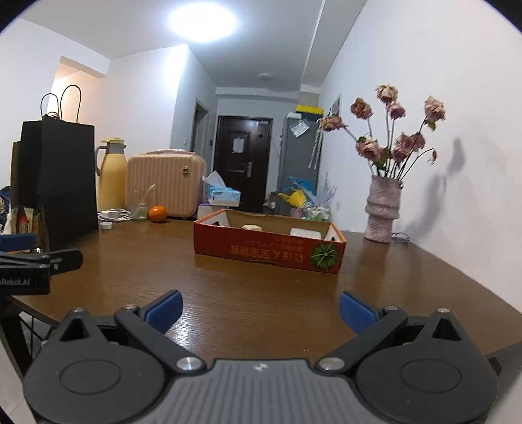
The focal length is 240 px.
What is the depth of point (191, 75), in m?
2.952
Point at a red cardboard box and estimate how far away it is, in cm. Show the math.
Pixel: (220, 236)
Edge pixels: (194, 229), (344, 249)
Size in the image = √((344 − 194)² + (249 − 229)²) = 151 px
True size ≈ 32.2 cm
Distance from the camera = focal length × true size / size in the image = 240 × 32.2 / 151 = 51.2 cm
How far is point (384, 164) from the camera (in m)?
0.772
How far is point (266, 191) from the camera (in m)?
5.112
